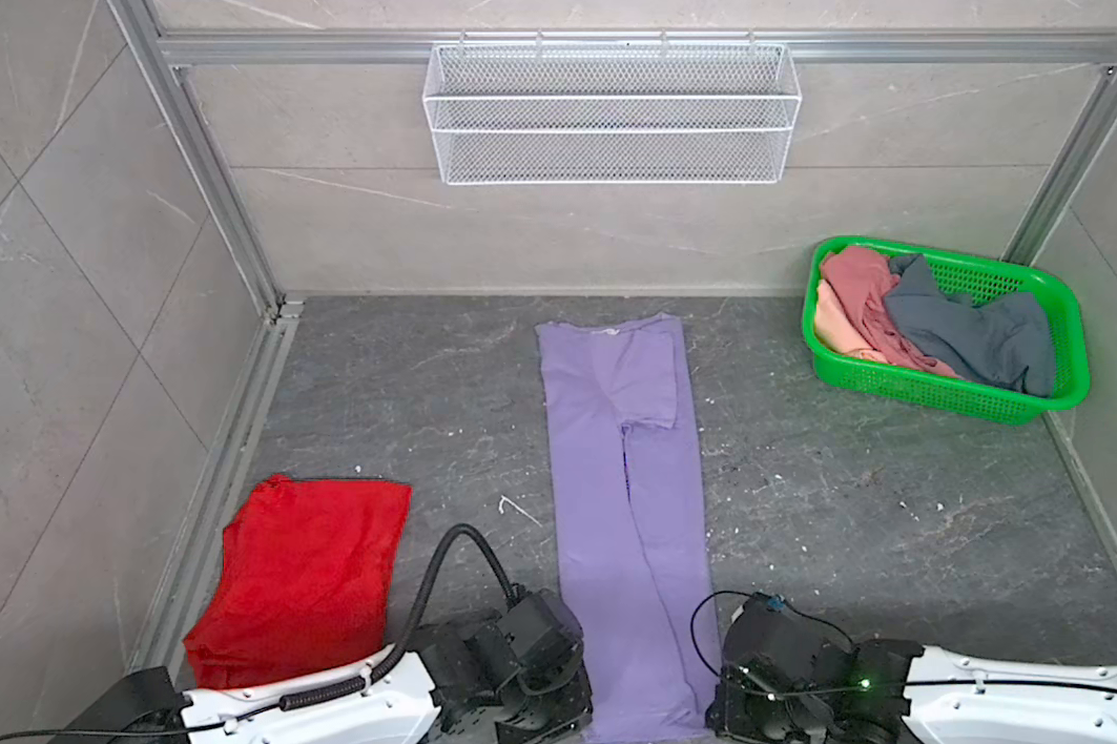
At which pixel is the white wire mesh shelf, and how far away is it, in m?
(495, 122), 0.895 m
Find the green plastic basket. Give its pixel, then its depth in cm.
(928, 330), 105.8 cm
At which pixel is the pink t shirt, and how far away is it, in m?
(853, 317), 1.059 m
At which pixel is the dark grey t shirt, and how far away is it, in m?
(1007, 333), 1.090 m
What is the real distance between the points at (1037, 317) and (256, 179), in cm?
113.0
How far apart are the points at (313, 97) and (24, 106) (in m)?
0.327
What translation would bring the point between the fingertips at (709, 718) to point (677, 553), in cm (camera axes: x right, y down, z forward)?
-2.3, -14.7, 12.1
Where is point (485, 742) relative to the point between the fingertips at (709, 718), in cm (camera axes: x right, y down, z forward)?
-23.9, 2.1, -1.0
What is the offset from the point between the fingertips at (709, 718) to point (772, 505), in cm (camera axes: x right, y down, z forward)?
10.6, -19.6, 17.0
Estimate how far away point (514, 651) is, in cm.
64.6
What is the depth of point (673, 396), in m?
1.093
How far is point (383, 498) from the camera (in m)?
0.996
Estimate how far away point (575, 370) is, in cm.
112.0
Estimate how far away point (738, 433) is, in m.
1.065
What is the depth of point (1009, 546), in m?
0.956
